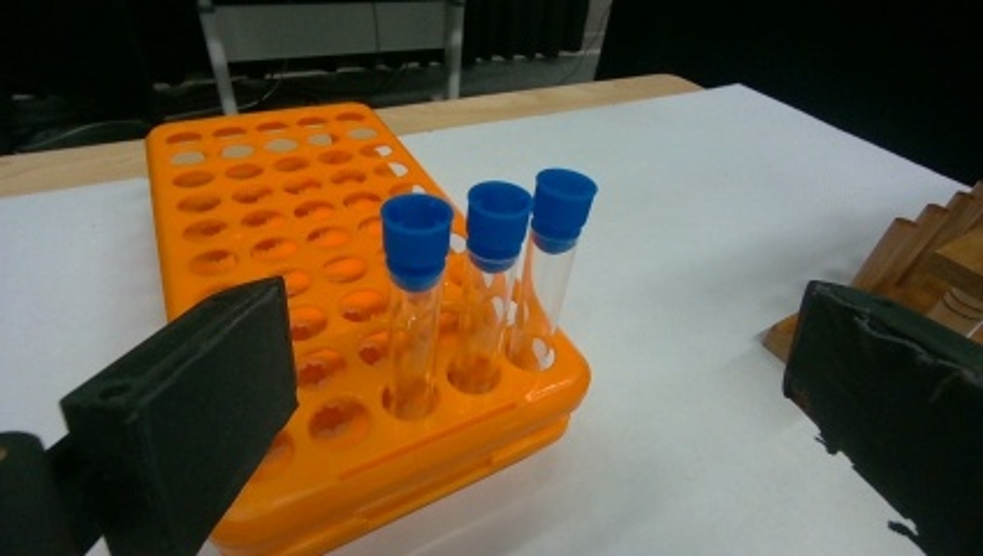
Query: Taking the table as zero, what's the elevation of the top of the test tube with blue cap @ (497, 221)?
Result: 11.6 centimeters
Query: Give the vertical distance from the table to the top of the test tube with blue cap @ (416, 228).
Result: 11.7 centimeters
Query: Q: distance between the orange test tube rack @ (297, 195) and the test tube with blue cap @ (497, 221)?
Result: 15.1 centimeters
